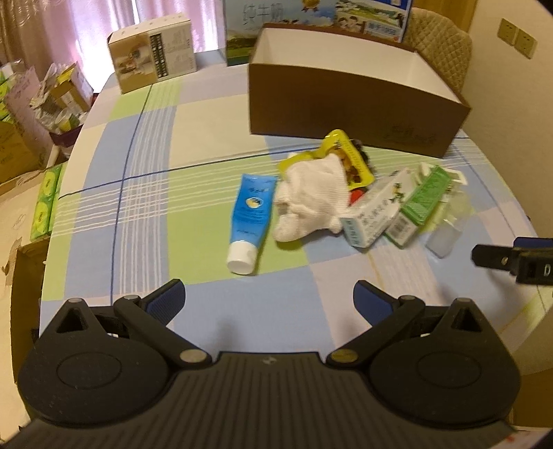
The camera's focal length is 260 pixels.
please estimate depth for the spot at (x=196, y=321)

~0.230 m

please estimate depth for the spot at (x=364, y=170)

~0.301 m

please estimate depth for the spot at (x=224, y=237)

~0.282 m

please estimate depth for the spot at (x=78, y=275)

~0.245 m

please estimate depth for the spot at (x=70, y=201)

~0.304 m

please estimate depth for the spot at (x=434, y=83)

~0.368 m

